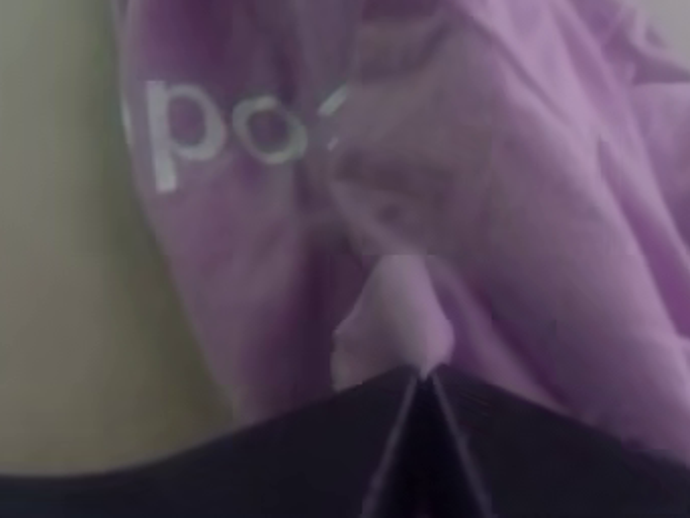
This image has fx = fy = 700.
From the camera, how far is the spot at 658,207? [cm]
14.4 centimetres
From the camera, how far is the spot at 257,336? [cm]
14.4 centimetres
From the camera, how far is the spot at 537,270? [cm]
12.1 centimetres
